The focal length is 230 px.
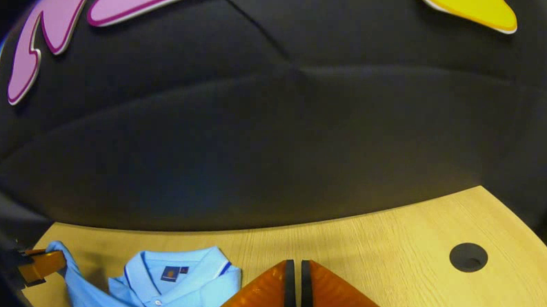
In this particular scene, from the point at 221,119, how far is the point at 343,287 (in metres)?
0.166

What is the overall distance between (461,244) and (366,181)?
0.567 ft

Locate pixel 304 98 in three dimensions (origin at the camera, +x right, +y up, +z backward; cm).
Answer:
(2.5, 5.2, -17.3)

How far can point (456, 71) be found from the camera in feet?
0.490

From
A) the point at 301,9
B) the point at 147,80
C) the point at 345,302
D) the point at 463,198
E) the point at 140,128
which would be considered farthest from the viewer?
the point at 463,198

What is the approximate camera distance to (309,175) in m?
0.227

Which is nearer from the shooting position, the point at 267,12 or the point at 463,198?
the point at 267,12

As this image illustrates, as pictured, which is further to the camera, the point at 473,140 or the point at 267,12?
the point at 473,140

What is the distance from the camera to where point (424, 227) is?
0.770 feet

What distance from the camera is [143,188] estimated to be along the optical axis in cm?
23.3

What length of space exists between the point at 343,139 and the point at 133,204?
0.286m

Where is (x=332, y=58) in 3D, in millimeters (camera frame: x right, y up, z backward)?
(44, 85, -153)

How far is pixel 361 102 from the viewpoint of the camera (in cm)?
17.5

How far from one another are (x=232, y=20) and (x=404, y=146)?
0.698ft

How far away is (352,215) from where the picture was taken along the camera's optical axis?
285 mm

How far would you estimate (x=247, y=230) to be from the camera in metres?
0.311

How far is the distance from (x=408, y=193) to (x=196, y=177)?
27.1cm

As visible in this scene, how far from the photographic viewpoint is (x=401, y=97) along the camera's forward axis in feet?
0.562

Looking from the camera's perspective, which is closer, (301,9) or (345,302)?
(345,302)

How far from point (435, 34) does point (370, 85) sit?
0.309 feet

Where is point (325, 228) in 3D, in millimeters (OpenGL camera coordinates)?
(71, -118, -282)

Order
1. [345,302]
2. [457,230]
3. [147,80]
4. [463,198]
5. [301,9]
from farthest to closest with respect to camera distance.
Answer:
[463,198]
[457,230]
[147,80]
[301,9]
[345,302]

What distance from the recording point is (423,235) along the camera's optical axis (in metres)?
0.223
